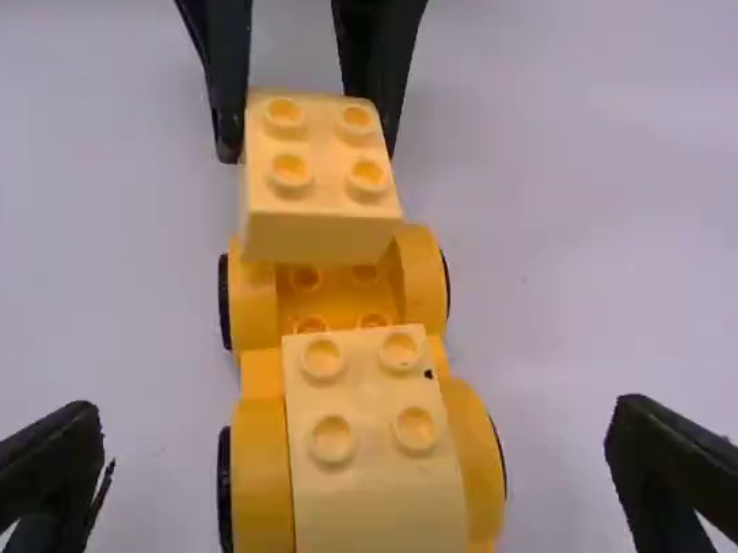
Is the black wheel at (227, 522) closer to the left or right edge of the photo?
Left
Which border of the image, left or right, is nearer to the black wheel?
Left
Using screen coordinates where y increases downward, is the dy needed to move a cursor from the block at (320, 206) to the black wheel positive or negative?
Positive
With y measured downward from the top of the image, whose center has the higher y number, the block at (320, 206) or the black wheel?
The black wheel
